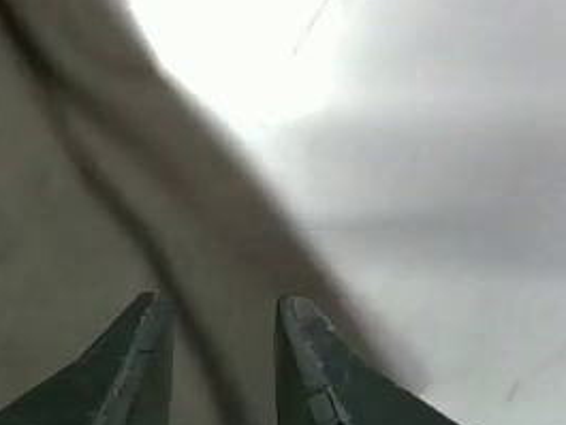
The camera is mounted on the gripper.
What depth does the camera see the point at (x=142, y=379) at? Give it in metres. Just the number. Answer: 0.101
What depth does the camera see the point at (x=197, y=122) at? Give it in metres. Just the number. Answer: 0.200
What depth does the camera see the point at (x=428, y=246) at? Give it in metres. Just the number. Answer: 0.203
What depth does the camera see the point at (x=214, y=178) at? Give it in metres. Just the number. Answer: 0.199
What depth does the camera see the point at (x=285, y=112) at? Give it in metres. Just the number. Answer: 0.198
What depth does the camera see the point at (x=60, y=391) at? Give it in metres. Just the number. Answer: 0.096
